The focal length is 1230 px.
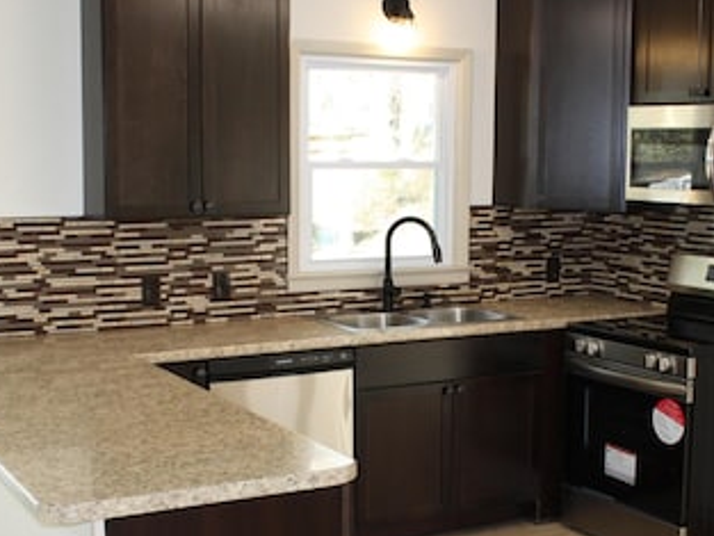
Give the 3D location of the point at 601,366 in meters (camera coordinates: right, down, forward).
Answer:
(0.98, 0.39, 4.85)

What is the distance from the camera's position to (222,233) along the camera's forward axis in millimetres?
4980

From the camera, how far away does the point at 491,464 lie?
4.99 meters

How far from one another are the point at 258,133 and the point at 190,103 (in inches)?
11.1

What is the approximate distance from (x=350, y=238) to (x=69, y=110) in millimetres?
1330

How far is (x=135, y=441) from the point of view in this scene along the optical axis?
3.00m

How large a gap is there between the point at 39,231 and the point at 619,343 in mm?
2251

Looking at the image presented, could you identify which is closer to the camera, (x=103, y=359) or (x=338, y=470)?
(x=338, y=470)

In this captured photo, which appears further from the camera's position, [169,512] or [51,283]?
[51,283]

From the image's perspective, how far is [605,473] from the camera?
4868 millimetres

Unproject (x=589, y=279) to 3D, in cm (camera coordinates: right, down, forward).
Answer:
(112, 6, 588)

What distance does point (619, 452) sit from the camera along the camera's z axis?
4.79 metres

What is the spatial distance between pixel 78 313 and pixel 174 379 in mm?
1061

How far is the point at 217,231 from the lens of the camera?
4974 mm

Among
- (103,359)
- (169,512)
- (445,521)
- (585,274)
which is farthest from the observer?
(585,274)

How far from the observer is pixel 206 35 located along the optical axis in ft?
14.9

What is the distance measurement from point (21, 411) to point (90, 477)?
2.60 ft

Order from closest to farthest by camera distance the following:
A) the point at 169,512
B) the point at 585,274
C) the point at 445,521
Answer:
1. the point at 169,512
2. the point at 445,521
3. the point at 585,274

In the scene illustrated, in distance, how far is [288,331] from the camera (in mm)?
4676

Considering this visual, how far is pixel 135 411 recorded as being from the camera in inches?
132

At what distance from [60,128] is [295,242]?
1045 millimetres

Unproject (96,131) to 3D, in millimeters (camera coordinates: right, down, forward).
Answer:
(-934, -489, 4500)

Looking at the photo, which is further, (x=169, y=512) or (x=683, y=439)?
(x=683, y=439)
